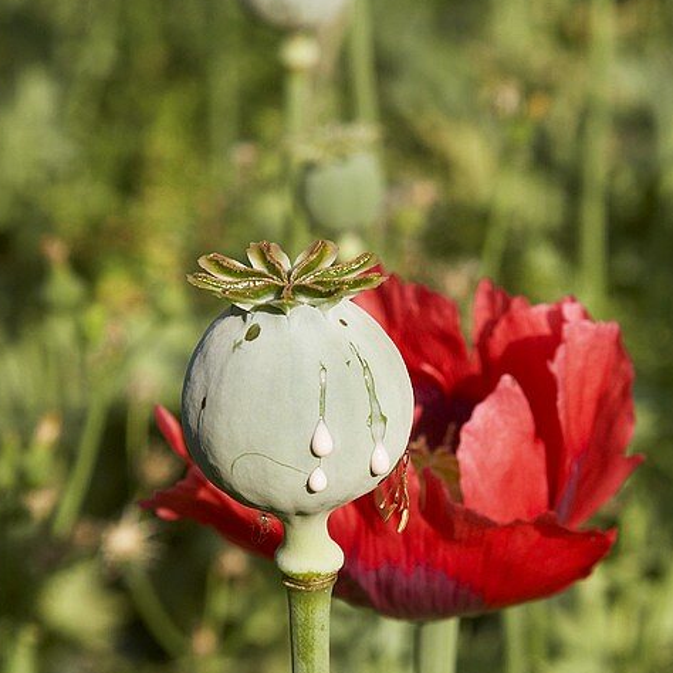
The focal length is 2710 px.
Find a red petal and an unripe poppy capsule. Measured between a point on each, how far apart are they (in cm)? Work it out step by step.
Red petal: at (456, 557), depth ≈ 51.6 cm
Unripe poppy capsule: at (294, 385), depth ≈ 44.0 cm
Difference across the image ≈ 4.2 cm
Depth difference = 51.6 - 44.0 = 7.6 cm
Total distance = sqrt(difference across the image^2 + depth difference^2) = sqrt(4.2^2 + 7.6^2) = 8.7 cm
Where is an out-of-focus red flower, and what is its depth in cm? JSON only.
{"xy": [473, 460], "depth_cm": 54.2}
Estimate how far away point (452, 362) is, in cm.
58.2
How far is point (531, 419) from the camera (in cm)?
55.2
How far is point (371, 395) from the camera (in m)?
0.448
